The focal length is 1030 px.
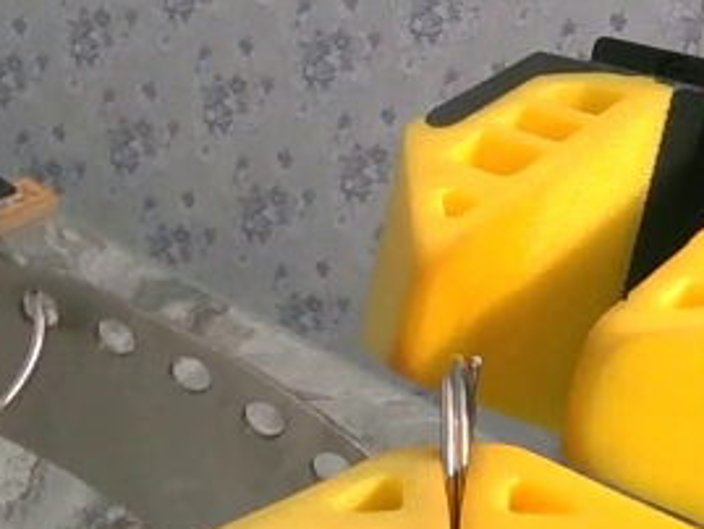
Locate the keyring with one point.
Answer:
[40,320]

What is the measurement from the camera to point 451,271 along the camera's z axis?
0.12m

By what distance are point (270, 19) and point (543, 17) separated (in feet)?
0.64

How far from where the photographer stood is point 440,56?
0.70m

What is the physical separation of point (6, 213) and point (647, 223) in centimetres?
59.4

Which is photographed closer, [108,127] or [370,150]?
[370,150]

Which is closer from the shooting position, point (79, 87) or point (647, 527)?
point (647, 527)

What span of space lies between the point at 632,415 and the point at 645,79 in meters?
0.07

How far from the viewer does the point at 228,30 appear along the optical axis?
0.74 m

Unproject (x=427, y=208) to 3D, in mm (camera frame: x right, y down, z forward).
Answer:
(9, -7, 122)

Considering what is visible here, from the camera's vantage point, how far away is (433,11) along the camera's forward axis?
2.267 feet

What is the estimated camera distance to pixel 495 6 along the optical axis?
26.62 inches

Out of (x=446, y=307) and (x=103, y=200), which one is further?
(x=103, y=200)

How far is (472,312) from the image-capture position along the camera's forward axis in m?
0.12

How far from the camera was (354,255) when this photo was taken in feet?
2.54

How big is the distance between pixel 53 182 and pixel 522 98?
2.394ft

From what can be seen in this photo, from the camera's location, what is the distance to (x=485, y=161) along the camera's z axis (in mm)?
139

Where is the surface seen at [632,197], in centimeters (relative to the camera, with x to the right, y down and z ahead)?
(4.1, -1.0, 14.9)
